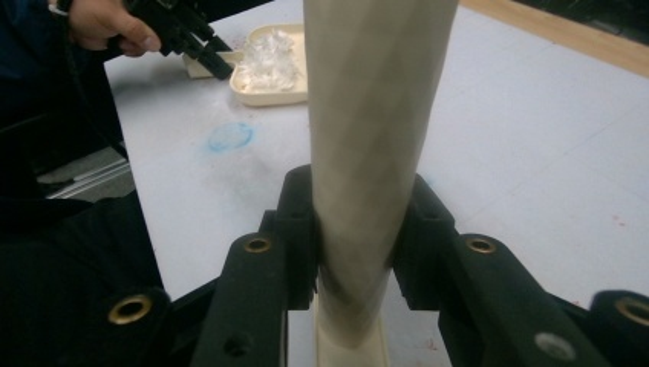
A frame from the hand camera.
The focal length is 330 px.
- closest to lens, point x=129, y=71 or point x=274, y=285: point x=274, y=285
- point x=504, y=344 or point x=92, y=184 farther away: point x=92, y=184
- sensor-to-point x=342, y=182 distance (metres): 0.074
- depth at point x=388, y=256 (metres): 0.091
- measured depth of point x=251, y=132 (metres): 0.358
- 3D dist point x=504, y=344 to point x=388, y=256 (metres): 0.043
- point x=129, y=71 to point x=251, y=132 straight line (metres): 0.257
